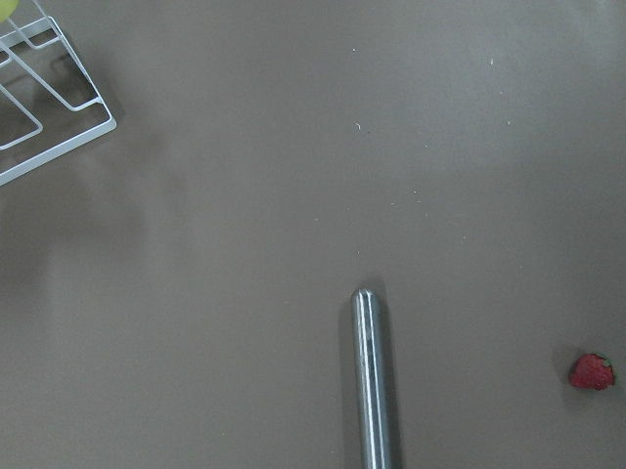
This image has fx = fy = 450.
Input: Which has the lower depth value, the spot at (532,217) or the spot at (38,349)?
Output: the spot at (38,349)
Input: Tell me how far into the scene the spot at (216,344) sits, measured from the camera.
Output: 15.0 inches
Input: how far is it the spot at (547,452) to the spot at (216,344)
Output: 11.6 inches
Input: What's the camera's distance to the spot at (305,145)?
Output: 17.0 inches
